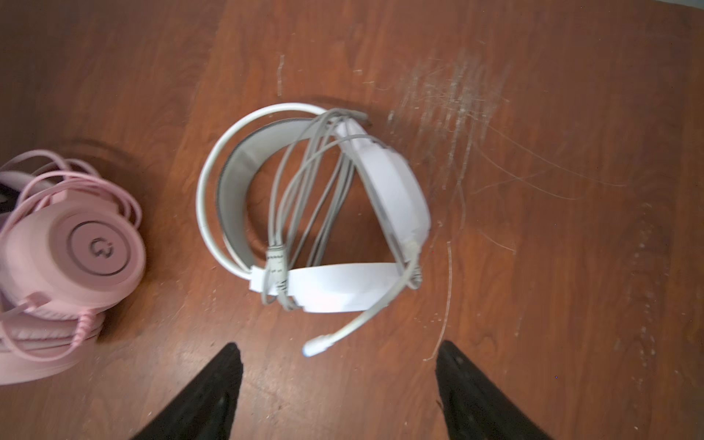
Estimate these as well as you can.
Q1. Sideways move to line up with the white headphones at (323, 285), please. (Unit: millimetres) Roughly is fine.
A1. left 8

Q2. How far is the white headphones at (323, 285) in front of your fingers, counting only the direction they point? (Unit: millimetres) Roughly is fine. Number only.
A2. 78

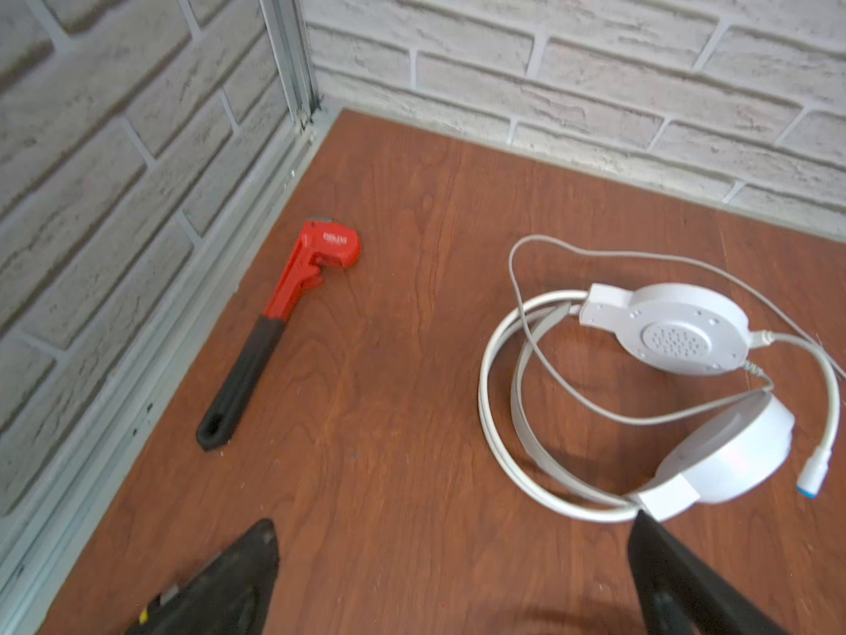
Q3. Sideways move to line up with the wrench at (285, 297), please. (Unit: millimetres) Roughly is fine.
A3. left 153

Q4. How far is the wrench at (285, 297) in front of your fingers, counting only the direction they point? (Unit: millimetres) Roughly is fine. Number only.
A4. 248

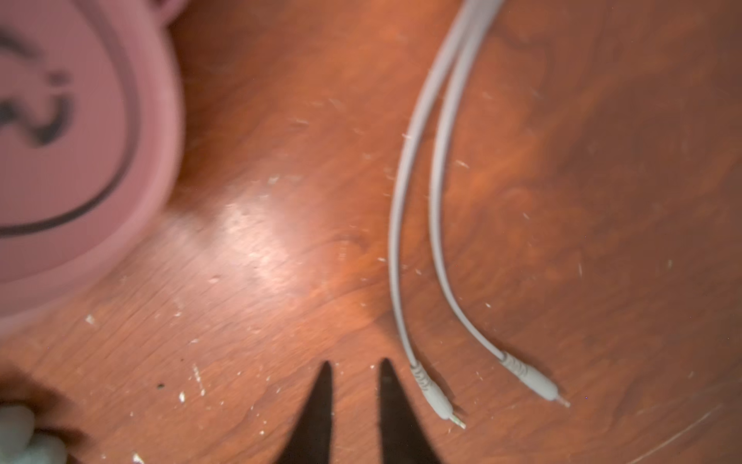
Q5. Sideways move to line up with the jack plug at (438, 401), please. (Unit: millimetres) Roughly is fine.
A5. right 44

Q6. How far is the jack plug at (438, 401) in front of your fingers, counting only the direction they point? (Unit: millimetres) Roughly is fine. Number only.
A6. 20

